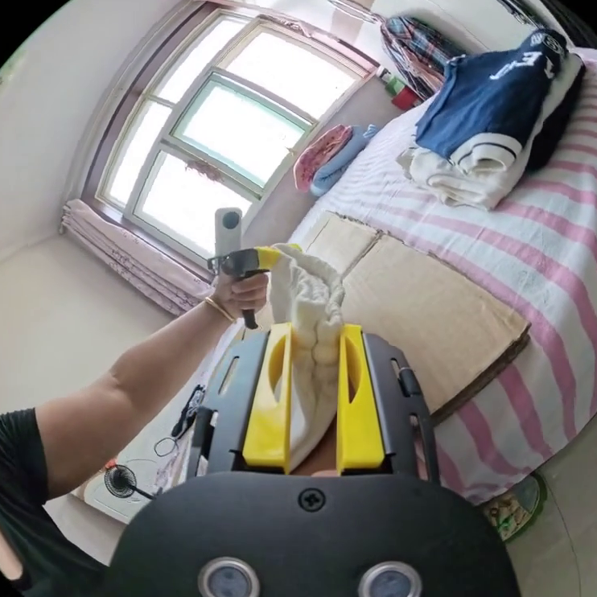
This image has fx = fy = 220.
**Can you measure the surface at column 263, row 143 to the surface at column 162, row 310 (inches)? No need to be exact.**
Approximately 128in.

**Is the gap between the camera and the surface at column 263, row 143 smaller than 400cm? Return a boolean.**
True

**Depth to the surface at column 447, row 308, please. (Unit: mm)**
Looks like 324mm.

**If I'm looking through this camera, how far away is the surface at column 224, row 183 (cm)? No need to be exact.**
It's 335cm away.

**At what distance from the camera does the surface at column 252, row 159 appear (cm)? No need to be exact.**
The surface at column 252, row 159 sits about 321cm away.

